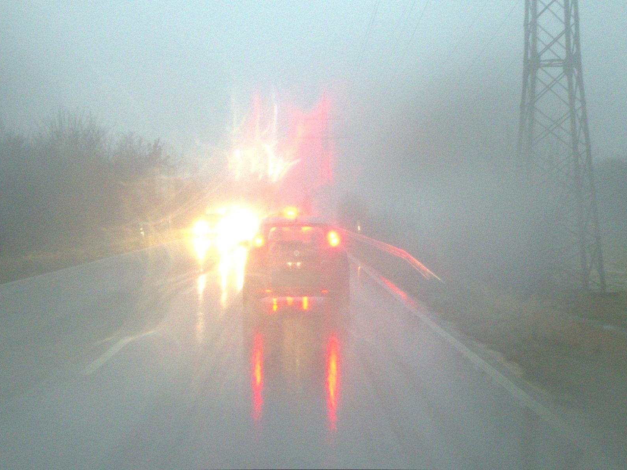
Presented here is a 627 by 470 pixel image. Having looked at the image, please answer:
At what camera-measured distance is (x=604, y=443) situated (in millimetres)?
9250

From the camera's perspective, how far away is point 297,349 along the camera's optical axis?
1961 centimetres

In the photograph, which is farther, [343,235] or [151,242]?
[151,242]

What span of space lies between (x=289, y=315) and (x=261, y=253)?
3.22 ft

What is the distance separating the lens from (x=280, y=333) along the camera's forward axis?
64.4 ft

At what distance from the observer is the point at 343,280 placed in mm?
19645

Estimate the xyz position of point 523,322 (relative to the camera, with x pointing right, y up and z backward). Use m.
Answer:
(2.66, -1.10, -17.05)

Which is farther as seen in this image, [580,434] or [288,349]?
[288,349]

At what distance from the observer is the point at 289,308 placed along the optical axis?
1961 centimetres

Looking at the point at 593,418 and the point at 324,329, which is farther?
the point at 324,329

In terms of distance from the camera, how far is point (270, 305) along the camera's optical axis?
19.6 meters

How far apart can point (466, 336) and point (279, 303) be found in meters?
4.08

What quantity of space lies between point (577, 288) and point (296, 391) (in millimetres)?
12758

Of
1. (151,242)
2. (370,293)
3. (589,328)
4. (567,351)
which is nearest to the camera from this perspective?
(567,351)

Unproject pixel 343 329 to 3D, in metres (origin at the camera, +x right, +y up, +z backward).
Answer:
(0.43, -1.37, -19.62)

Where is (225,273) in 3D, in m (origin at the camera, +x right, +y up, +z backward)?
(-1.28, -0.56, -19.56)

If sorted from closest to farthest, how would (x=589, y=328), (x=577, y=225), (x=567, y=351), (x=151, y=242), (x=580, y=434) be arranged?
(x=580, y=434)
(x=567, y=351)
(x=589, y=328)
(x=577, y=225)
(x=151, y=242)

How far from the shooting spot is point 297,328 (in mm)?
19617

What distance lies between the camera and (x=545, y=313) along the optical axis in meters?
19.7

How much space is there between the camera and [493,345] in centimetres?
1584

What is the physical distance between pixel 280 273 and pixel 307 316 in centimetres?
73

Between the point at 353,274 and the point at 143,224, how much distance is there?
39466 mm

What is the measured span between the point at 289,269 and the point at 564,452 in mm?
10892
